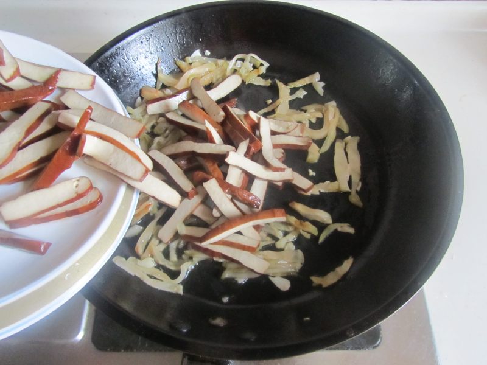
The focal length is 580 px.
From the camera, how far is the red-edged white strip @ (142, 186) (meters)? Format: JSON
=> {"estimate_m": 0.371}
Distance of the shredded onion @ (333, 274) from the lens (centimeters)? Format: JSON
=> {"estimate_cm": 41.4}
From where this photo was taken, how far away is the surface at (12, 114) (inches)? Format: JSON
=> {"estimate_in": 14.5}
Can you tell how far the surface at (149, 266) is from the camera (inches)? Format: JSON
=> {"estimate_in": 16.4}
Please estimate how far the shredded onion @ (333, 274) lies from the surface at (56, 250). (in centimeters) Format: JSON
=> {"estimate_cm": 19.3}
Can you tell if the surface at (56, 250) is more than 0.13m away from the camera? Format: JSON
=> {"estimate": true}
